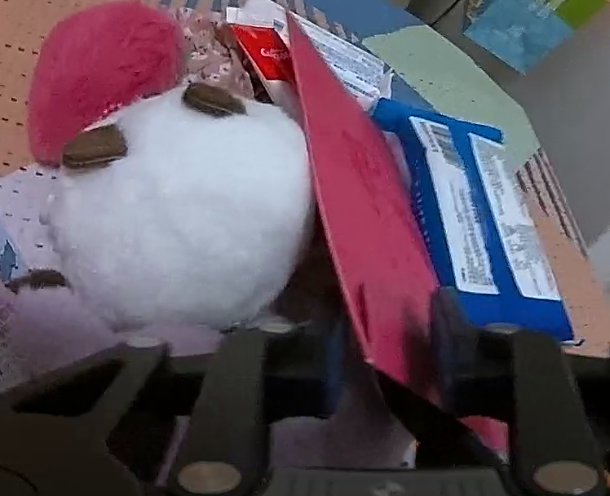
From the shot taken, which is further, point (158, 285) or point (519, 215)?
point (519, 215)

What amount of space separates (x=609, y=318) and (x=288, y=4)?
261 millimetres

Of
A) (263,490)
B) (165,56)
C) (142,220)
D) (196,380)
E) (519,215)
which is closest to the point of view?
(263,490)

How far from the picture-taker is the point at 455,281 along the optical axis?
8.96 inches

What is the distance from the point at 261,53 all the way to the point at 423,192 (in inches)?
3.54

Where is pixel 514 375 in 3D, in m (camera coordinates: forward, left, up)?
(0.085, -0.030, -0.020)

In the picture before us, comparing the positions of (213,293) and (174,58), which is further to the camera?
(174,58)

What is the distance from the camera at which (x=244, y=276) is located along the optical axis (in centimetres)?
16.0

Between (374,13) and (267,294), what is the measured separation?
28.6cm

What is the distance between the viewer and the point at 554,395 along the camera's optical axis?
0.079 metres

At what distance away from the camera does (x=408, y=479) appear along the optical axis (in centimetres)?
6.4

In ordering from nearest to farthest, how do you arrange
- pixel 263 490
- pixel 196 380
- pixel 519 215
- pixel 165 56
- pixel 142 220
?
pixel 263 490 → pixel 196 380 → pixel 142 220 → pixel 165 56 → pixel 519 215

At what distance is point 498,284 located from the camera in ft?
0.789

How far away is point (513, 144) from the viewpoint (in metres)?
0.360

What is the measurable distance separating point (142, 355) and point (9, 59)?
18.8 centimetres

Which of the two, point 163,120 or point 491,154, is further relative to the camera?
point 491,154

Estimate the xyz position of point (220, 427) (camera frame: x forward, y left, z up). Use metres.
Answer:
(0.077, 0.011, -0.024)

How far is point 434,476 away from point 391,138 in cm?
22.9

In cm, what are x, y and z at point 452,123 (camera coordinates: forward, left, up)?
(28.8, -7.2, 6.1)

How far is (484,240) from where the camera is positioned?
251 millimetres

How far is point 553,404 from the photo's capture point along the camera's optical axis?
0.076 meters

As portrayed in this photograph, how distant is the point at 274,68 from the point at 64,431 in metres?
0.183

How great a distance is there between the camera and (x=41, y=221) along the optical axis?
19.3cm
